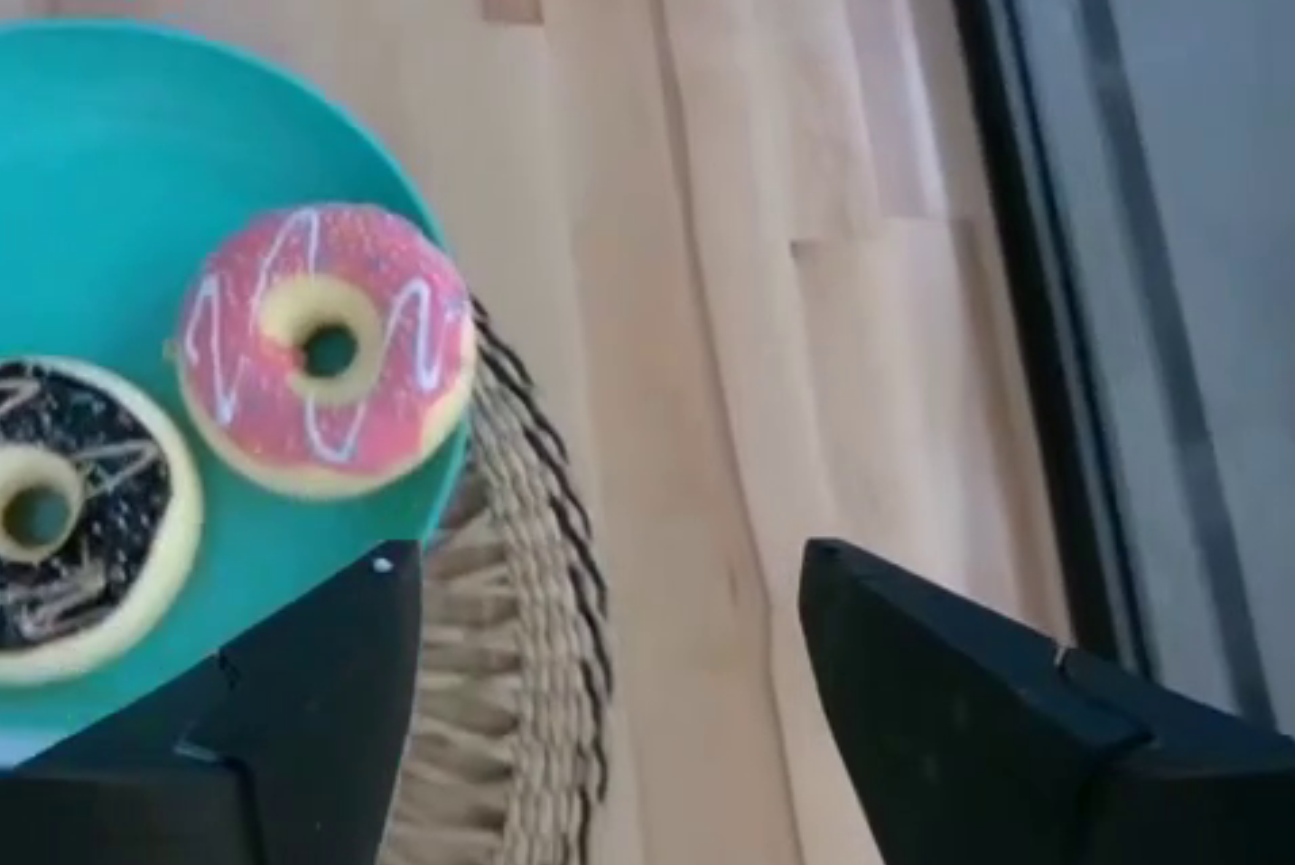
### Guess how far the small donut at column 326, row 269 is from the lens. [inches]
9.3 inches

### I need the width of the small donut at column 326, row 269. [inches]
3.0 inches

